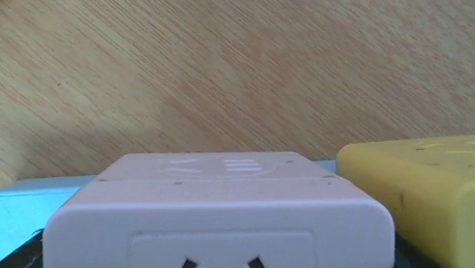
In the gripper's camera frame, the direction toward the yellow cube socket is up.
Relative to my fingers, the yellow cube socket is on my right.
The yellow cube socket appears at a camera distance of 7.1 cm.
